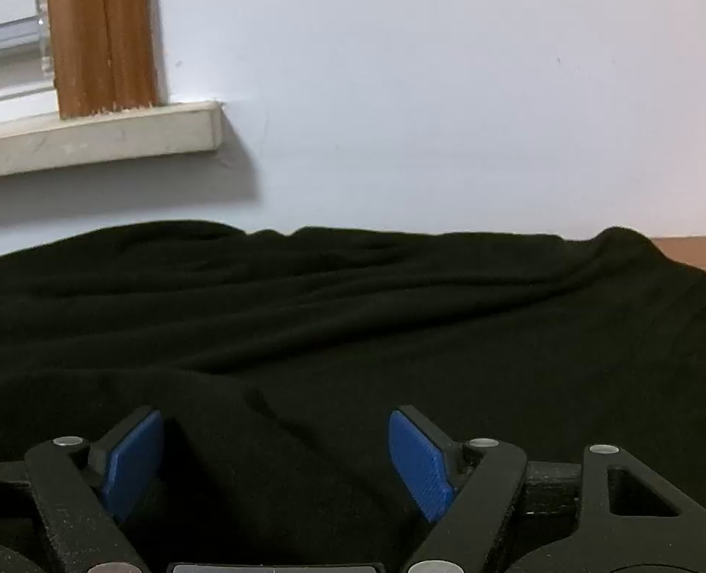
Given the spot at (292, 205) and the spot at (142, 43), return the one closer to the camera. Return JSON.
Answer:
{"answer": "spot at (142, 43)"}
how about the point @ (265, 324), is it farther than 50 cm from the camera
Return JSON.
Answer:
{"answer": false}
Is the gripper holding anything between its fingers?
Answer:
No, it's empty
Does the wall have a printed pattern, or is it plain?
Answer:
Plain, with a few small marks
Tell me the distance from the camera to the wall @ (448, 17). (in centimeters) Return JSON.
Answer:
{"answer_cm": 34.2}
If you measured from the camera, would the spot at (543, 488) or the spot at (675, 86) be closer? Return JSON.
Answer:
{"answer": "spot at (543, 488)"}
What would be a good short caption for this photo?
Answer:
Robot gripper over dark rumpled fabric
